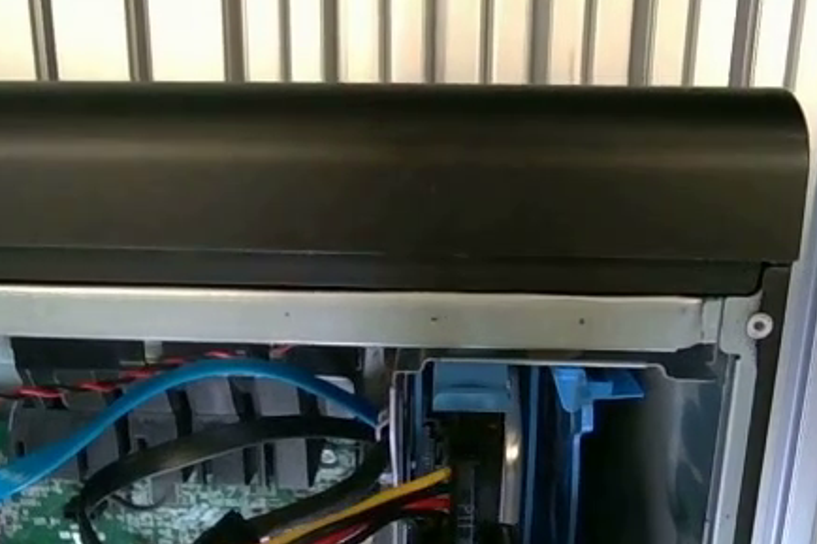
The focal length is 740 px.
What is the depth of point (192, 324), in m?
0.144
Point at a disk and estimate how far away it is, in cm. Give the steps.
Pixel: (475, 405)
Endpoints: (432, 385), (509, 388)
Size in the image = sqrt((509 - 432)^2 + (388 - 385)^2) = 77 px
Physical size: about 1.6 cm
Distance from the camera = focal length * physical size / size in the image = 740 * 1.6 / 77 = 15.4 cm
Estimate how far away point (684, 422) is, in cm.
18.5
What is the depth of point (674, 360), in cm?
15.4
